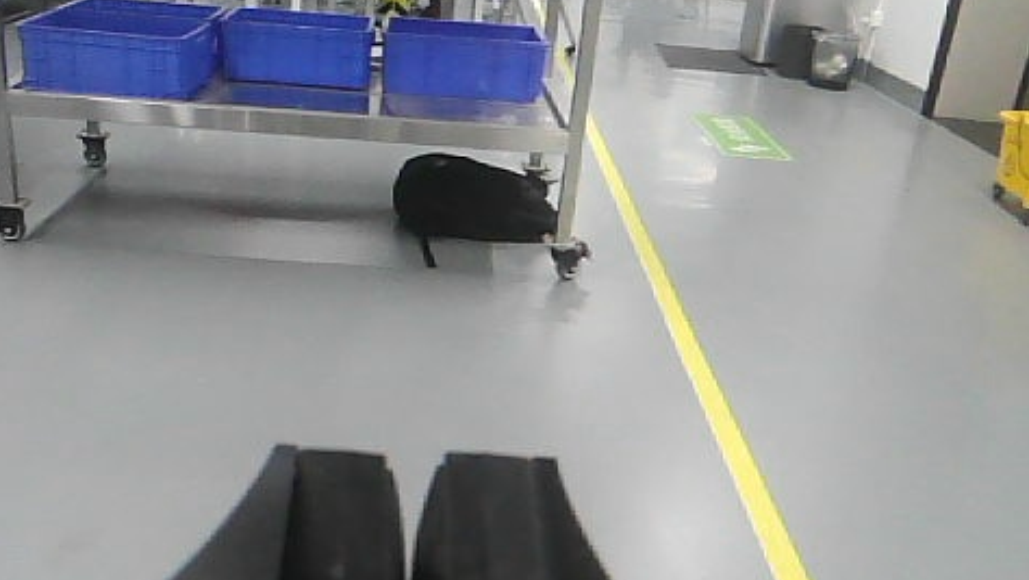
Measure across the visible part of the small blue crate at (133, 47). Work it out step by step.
Physical size ≈ 48.0 cm
Edge pixels: (22, 43), (217, 51)
Size in pixels = √((217 - 22)² + (51 - 43)²) = 195 px
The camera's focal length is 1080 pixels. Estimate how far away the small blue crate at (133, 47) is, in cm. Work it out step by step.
Depth = focal length · physical size / size in pixels = 1080 · 48.0 / 195 = 265.8 cm
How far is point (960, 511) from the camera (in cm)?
183.6
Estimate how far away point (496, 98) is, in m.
2.90
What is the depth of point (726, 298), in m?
2.66
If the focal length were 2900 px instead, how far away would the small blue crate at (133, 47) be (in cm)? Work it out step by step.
Depth = focal length · physical size / size in pixels = 2900 · 48.0 / 195 = 713.8 cm
